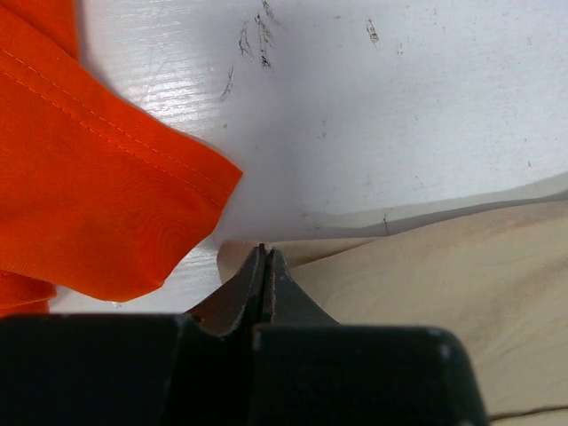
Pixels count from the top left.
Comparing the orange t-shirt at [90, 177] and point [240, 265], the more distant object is point [240, 265].
